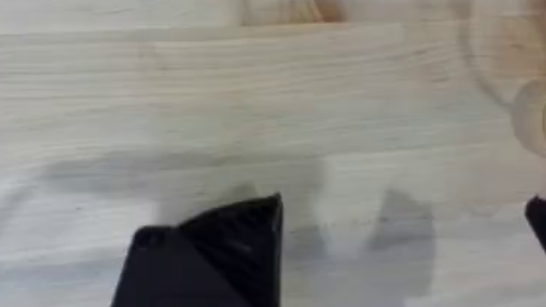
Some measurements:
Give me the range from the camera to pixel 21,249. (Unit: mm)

I'd say 329 mm.

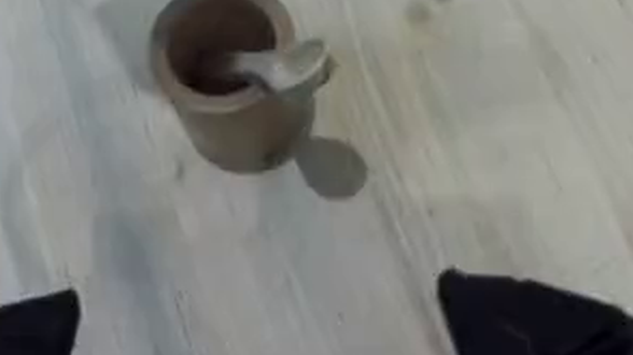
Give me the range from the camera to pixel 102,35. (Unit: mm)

I'd say 377 mm.

